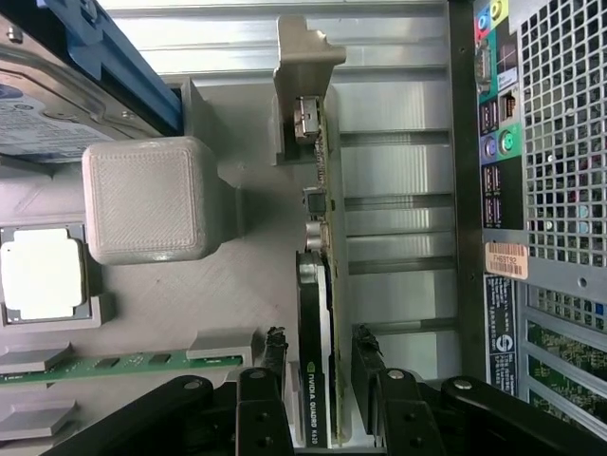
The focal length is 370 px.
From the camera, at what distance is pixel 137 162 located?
0.273ft

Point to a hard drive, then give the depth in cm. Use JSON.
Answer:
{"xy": [57, 104], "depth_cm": 12.1}

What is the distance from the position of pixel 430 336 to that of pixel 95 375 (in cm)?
19.6

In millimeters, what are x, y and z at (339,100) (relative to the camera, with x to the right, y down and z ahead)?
(23, -82, 231)

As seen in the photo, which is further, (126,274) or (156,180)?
(126,274)

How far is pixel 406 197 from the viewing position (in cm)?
23.5

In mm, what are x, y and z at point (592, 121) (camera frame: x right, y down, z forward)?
(110, -42, 140)

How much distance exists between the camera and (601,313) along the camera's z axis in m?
0.152

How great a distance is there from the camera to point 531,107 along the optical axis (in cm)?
17.2

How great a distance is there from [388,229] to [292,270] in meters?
0.065

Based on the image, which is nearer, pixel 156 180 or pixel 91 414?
pixel 156 180

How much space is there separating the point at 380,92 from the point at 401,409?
196 millimetres

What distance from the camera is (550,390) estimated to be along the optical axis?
0.202 meters

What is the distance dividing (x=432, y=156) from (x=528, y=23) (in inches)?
3.28

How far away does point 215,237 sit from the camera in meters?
0.091

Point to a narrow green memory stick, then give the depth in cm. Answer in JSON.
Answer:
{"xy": [123, 363], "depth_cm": 20.9}

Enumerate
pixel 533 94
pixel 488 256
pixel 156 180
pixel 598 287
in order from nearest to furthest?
pixel 156 180 → pixel 598 287 → pixel 533 94 → pixel 488 256

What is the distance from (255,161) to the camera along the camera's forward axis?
22.5 cm

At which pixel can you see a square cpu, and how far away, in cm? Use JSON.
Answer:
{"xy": [38, 276], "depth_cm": 20.3}

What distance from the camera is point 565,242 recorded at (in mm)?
156
